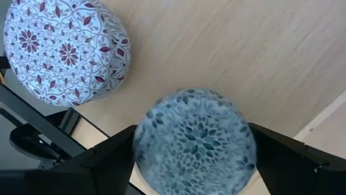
Input: The blue patterned candle tin at (195, 142) closer than 1.8cm to the fingertips?
Output: no
